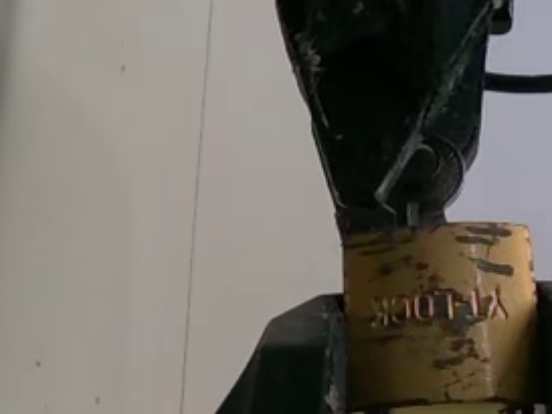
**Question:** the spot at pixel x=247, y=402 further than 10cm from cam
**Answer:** no

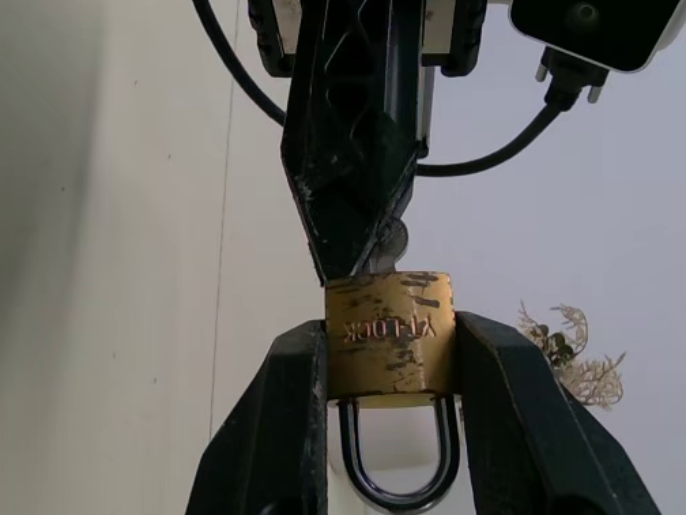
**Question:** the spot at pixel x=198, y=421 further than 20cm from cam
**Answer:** yes

